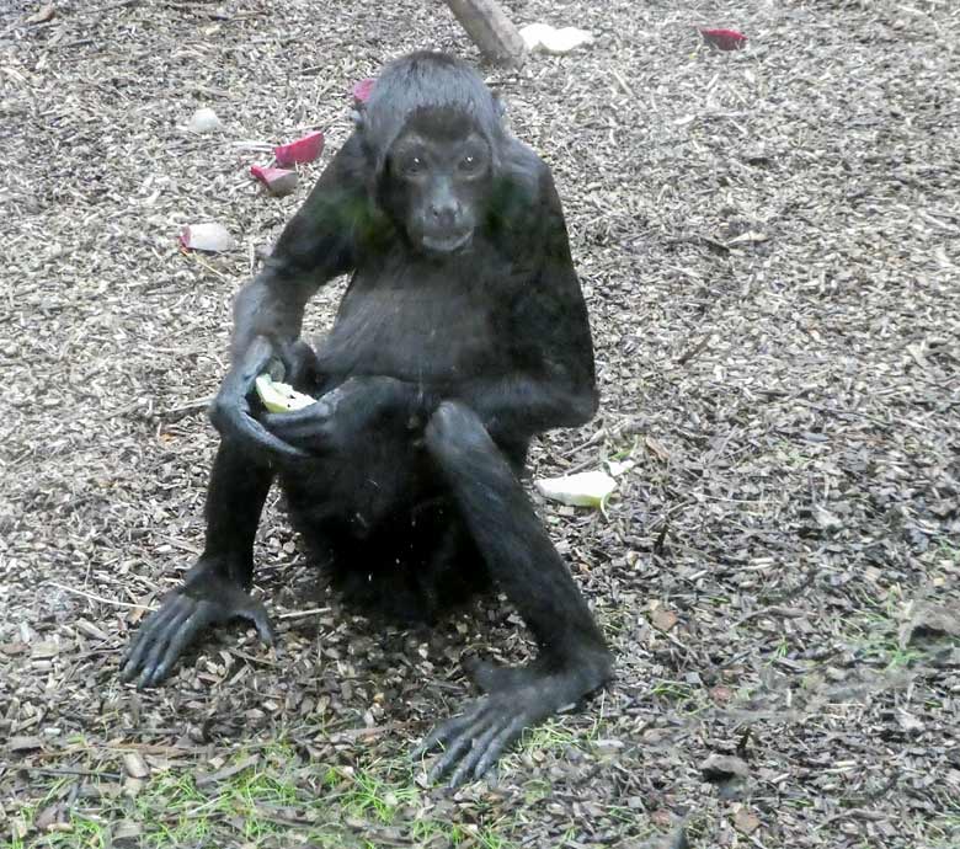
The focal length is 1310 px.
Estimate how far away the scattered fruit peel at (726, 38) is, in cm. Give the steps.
Edge pixels: (702, 38), (747, 41)
Actual size ≈ 31.2 cm
Size in pixels = sqrt((747 - 702)^2 + (41 - 38)^2) = 45 px
Depth = focal length * actual size / size in pixels = 1310 * 31.2 / 45 = 908.3 cm
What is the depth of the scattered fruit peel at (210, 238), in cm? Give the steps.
Edge pixels: (179, 238), (234, 238)
Actual size ≈ 30.1 cm
Size in pixels = 234 - 179 = 55 px
Depth = focal length * actual size / size in pixels = 1310 * 30.1 / 55 = 716.9 cm
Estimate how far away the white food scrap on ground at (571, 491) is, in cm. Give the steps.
Edge pixels: (536, 485), (616, 485)
Actual size ≈ 35.4 cm
Size in pixels = 616 - 536 = 80 px
Depth = focal length * actual size / size in pixels = 1310 * 35.4 / 80 = 579.7 cm
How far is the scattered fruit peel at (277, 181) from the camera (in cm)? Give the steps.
Edge pixels: (250, 171), (298, 178)
Actual size ≈ 28.5 cm
Size in pixels = sqrt((298 - 250)^2 + (178 - 171)^2) = 49 px
Depth = focal length * actual size / size in pixels = 1310 * 28.5 / 49 = 761.9 cm
